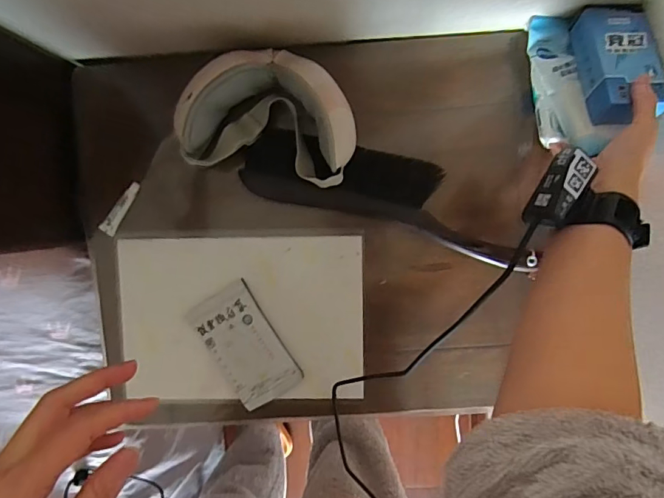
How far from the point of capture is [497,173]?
571 mm

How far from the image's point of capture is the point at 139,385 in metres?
0.575

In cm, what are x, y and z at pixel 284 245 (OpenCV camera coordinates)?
(-5.8, -0.4, 56.7)

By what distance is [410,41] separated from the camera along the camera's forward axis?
533 mm

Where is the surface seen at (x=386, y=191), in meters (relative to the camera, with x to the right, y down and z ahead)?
(0.063, -0.067, 0.538)

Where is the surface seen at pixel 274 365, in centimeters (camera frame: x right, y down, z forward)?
(-7.0, 14.3, 56.7)

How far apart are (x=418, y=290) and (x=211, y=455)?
710 millimetres

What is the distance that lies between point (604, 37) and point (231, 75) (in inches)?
14.80

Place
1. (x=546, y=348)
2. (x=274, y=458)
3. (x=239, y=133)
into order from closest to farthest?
(x=546, y=348), (x=239, y=133), (x=274, y=458)

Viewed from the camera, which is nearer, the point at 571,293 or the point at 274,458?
the point at 571,293

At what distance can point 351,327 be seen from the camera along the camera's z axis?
0.570m

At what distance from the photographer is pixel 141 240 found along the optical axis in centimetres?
56.0

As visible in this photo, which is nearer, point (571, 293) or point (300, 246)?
point (571, 293)

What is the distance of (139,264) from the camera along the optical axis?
22.23 inches

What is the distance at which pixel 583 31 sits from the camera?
48.7cm

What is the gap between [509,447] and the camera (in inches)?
10.24

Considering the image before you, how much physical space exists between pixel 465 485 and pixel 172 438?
72.4 cm

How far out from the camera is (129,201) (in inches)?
21.86

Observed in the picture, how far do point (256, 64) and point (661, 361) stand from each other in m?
0.509

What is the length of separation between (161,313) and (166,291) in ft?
0.092

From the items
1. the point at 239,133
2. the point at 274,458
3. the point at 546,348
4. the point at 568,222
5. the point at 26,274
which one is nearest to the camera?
the point at 546,348

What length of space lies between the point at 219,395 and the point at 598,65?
1.807ft

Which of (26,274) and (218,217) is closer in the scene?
(218,217)
